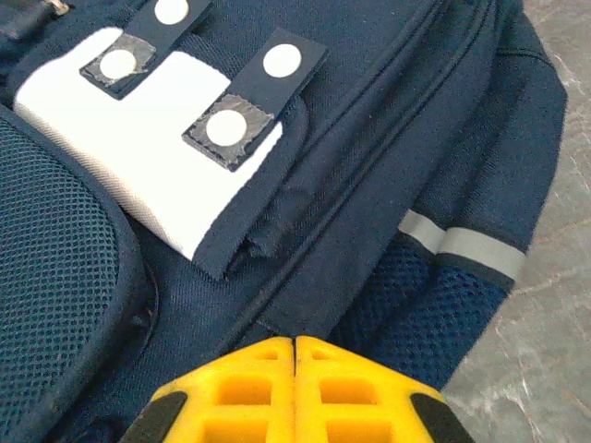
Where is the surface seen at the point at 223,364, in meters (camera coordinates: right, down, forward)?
(-0.016, 0.030, 0.074)

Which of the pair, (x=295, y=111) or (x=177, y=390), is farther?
(x=295, y=111)

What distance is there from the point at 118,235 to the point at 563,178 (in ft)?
0.67

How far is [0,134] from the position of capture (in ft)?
0.41

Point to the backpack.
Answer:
(397, 157)

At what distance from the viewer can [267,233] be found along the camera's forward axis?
0.11 m

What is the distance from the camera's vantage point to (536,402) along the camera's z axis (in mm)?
144

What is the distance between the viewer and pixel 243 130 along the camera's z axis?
0.12m

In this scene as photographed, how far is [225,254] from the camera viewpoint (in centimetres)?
10.5

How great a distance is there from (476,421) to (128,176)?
0.16m

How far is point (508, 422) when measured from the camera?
0.470ft

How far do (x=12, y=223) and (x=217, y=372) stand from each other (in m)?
0.09

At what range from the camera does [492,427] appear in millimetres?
144

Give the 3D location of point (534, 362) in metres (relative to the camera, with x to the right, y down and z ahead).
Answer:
(0.099, 0.061, 0.150)

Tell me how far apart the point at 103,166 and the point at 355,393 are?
0.10 meters

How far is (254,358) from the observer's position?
7.7cm

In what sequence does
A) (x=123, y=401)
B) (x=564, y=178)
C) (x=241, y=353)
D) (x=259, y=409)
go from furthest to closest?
(x=564, y=178), (x=123, y=401), (x=241, y=353), (x=259, y=409)

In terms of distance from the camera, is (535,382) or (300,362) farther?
(535,382)
